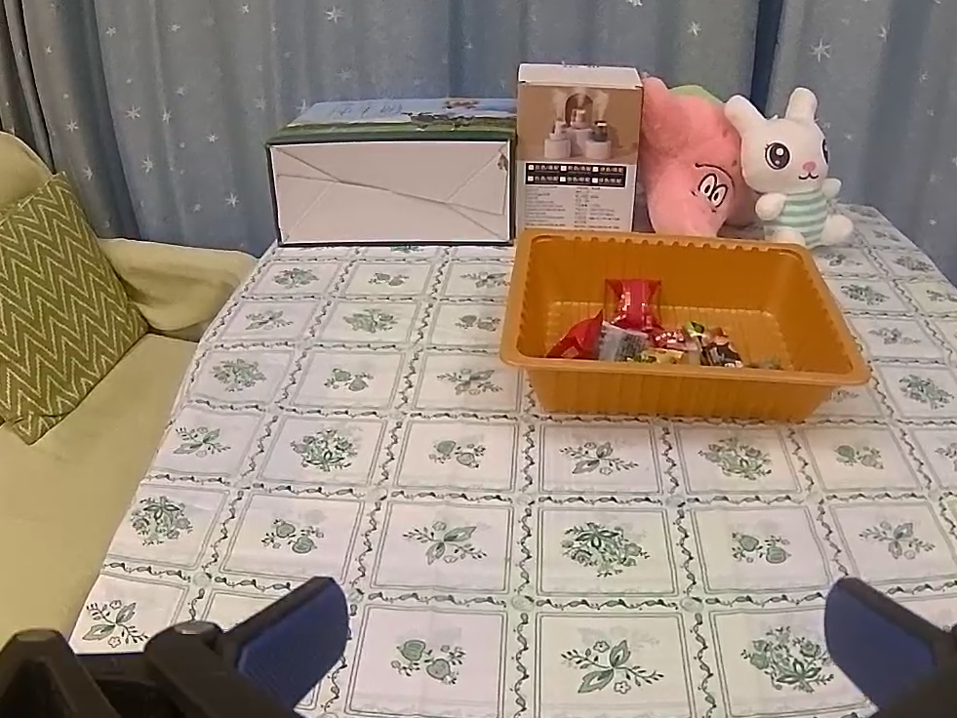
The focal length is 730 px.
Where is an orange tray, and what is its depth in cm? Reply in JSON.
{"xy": [767, 295], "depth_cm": 67.2}
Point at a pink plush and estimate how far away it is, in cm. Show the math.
Pixel: (692, 167)
Opposite edges: (639, 164), (740, 144)
Size in the image = sqrt((740 - 639)^2 + (164 - 144)^2) = 103 px
Actual size ≈ 11.6 cm
Depth = focal length * actual size / size in the image = 730 * 11.6 / 103 = 82.2 cm
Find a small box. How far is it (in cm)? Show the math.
Pixel: (578, 114)
Opposite edges: (517, 145), (637, 149)
Size in the image = sqrt((637 - 517)^2 + (149 - 145)^2) = 120 px
Actual size ≈ 12.8 cm
Depth = focal length * actual size / size in the image = 730 * 12.8 / 120 = 77.9 cm
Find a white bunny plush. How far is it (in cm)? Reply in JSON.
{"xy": [783, 154], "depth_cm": 73.5}
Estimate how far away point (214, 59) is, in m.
1.05
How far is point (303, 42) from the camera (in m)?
1.00
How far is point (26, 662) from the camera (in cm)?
7.0
